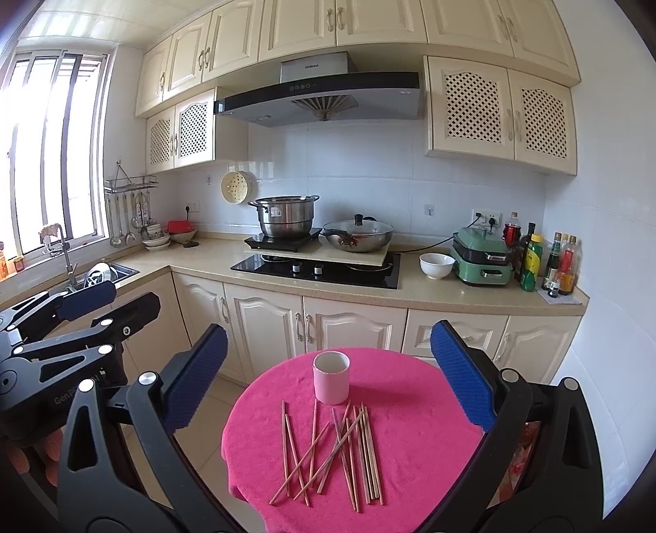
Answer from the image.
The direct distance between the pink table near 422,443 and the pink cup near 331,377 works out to 24.6 cm.
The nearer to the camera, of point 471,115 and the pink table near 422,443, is the pink table near 422,443.
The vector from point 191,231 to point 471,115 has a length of 184.6 cm.
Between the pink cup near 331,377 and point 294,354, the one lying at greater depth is point 294,354.
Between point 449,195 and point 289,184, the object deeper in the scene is point 289,184.
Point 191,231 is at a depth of 165.3 cm.
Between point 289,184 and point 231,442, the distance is 133.1 cm.
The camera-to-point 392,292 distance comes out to 88.8 cm.
